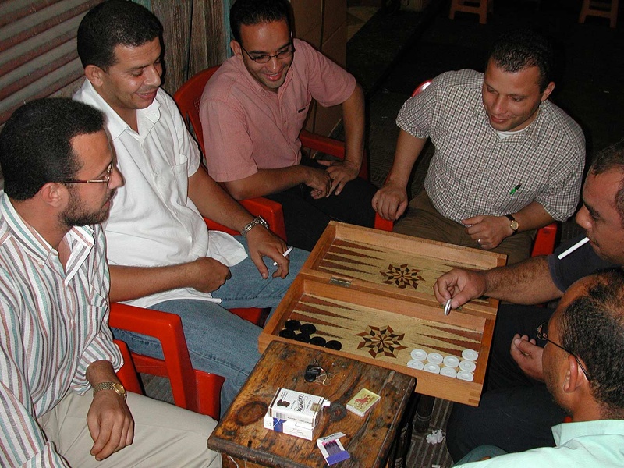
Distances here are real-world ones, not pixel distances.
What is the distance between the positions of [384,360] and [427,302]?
278mm

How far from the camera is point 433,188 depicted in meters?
2.80

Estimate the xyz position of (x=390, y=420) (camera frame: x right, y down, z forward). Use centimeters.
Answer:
(20, 48, 155)

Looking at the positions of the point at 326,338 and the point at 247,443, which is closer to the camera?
the point at 247,443

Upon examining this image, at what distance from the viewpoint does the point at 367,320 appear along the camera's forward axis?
2086mm

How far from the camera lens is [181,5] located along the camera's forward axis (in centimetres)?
267

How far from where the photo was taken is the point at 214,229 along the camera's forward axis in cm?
266

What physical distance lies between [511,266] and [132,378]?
1423 mm

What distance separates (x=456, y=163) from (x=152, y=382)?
168 cm

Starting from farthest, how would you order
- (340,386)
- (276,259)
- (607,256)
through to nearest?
(276,259)
(607,256)
(340,386)

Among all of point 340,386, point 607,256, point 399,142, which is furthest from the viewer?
point 399,142

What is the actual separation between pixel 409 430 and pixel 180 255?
110cm

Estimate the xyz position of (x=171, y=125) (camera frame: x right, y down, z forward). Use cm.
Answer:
(-54, -42, 230)

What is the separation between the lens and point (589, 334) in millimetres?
1365

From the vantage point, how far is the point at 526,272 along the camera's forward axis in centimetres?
226

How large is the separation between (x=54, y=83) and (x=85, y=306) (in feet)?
2.62

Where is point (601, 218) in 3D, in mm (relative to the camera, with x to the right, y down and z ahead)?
(901, -47, 1856)

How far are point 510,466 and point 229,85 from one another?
6.29ft

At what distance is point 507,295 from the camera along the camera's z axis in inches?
87.0

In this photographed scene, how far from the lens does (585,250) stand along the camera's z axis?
7.06 feet

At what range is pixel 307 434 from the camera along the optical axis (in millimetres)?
1490

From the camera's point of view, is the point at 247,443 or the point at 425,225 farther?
the point at 425,225

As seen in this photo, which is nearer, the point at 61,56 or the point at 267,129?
the point at 61,56
